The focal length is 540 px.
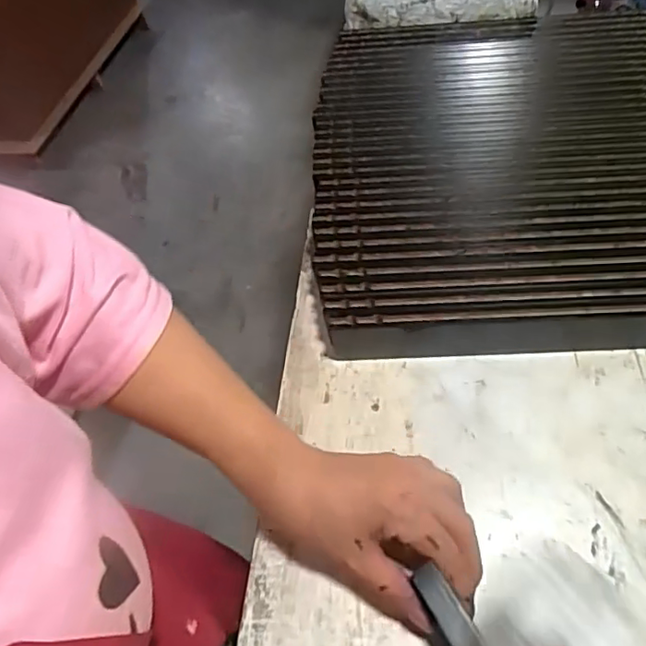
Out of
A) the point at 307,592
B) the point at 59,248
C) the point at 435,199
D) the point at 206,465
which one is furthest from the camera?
the point at 206,465

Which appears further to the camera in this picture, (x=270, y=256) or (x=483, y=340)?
(x=270, y=256)

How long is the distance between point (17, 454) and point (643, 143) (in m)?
0.54

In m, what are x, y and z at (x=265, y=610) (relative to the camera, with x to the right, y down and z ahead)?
(-0.031, 0.174, 0.388)

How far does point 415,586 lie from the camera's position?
1.096ft

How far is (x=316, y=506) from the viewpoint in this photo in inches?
13.72

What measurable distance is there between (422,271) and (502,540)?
0.647 feet

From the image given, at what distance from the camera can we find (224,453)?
1.176 feet

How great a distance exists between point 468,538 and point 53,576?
0.24 m

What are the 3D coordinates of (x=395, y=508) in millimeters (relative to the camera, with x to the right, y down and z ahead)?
(45, 103, 337)

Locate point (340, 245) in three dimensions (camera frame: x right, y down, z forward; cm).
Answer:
(1.7, -7.1, 46.9)

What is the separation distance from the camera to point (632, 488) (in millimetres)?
379

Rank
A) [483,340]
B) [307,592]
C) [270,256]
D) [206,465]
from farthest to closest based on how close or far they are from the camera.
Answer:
1. [270,256]
2. [206,465]
3. [483,340]
4. [307,592]

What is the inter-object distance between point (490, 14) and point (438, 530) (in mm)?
618

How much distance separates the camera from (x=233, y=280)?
1.80 metres

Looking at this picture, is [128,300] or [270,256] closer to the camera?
[128,300]

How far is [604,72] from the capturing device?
53.9 centimetres

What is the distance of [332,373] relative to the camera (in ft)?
1.53

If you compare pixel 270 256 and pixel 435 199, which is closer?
pixel 435 199

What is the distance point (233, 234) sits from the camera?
1.81m

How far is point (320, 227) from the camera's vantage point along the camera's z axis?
485mm

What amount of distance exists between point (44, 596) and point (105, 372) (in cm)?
16.7

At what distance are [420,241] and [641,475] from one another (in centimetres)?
23.7
